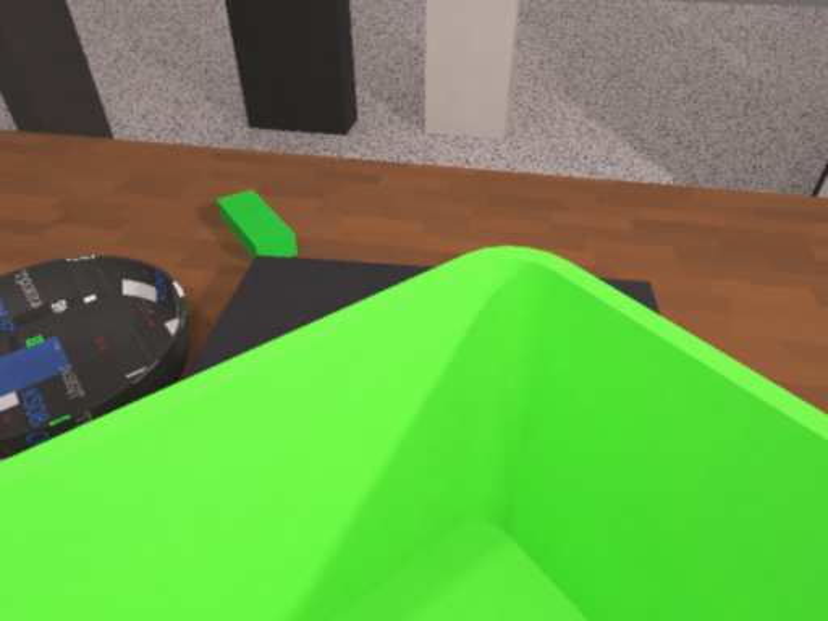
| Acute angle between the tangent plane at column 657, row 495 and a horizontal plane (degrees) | 90 |
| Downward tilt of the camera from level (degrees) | 39 |
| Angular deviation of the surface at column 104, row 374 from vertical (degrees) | 90 |
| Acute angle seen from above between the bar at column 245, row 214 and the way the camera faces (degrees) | 33 |
